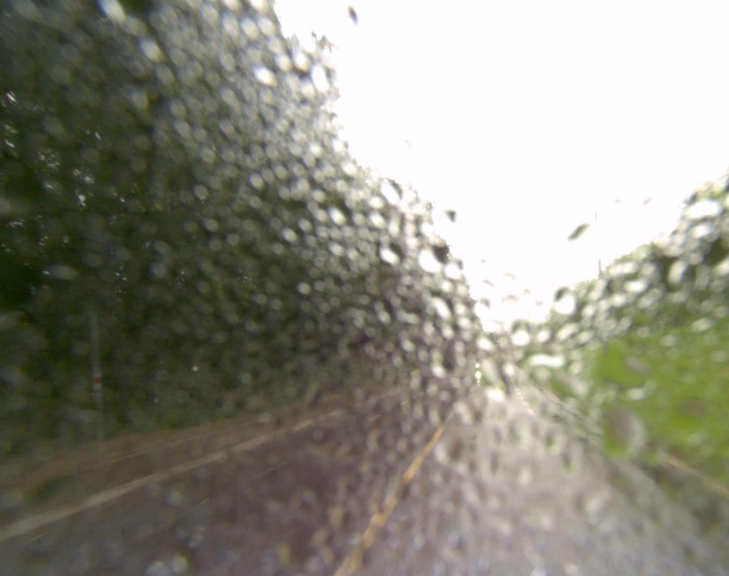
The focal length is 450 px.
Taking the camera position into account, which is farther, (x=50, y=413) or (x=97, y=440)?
(x=97, y=440)

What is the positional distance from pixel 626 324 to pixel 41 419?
2029 centimetres

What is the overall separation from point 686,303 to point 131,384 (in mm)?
15596

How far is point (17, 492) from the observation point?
22.3ft

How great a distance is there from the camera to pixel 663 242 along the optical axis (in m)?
15.0

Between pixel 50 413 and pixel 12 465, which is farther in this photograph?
pixel 50 413

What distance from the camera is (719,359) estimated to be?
7.28m

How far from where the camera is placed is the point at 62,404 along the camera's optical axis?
389 inches

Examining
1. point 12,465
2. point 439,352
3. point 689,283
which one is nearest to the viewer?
point 12,465

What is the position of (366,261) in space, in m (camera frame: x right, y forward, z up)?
(0.27, 16.89, 0.86)

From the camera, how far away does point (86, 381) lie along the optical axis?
10224 mm

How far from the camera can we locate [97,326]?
31.5ft

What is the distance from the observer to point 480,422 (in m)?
10.3

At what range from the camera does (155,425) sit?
11063 millimetres

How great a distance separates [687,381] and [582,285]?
21087mm

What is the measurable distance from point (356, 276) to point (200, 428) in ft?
20.0

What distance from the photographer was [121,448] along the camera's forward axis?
967 centimetres

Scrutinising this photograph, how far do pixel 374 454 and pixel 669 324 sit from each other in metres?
12.6

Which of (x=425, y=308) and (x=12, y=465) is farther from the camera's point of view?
(x=425, y=308)

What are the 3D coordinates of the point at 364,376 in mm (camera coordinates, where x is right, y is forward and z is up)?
(163, 23575, -4632)

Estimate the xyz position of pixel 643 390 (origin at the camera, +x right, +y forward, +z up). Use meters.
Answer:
(6.15, 8.85, -2.18)

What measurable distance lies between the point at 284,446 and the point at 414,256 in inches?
762

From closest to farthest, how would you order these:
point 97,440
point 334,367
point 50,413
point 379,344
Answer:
1. point 50,413
2. point 97,440
3. point 334,367
4. point 379,344
